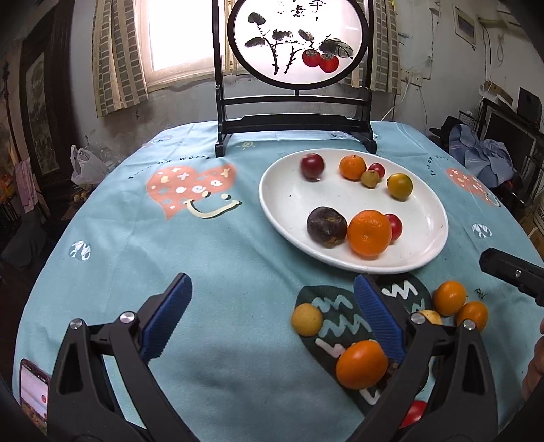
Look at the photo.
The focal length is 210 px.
Is the dark passion fruit at pixel x=325, y=224's width under 10cm?
Answer:
yes
Which is more close to camera, the light blue patterned cloth at pixel x=235, y=370 or the small orange at pixel x=369, y=229? Answer in a sentence.
Answer:
Looking at the light blue patterned cloth at pixel x=235, y=370 and the small orange at pixel x=369, y=229, the camera sits closer to the light blue patterned cloth.
How much distance separates the camera from the dark passion fruit at pixel x=325, y=224? Answer in a sentence.
Answer:
From where the picture was taken, the dark passion fruit at pixel x=325, y=224 is about 20.6cm away.
As seen in the photo, which lies farther from the camera: the white oval plate or the black stand at pixel x=359, y=128? Answer in a sentence.
Answer:
Looking at the white oval plate and the black stand at pixel x=359, y=128, the one further back is the black stand.
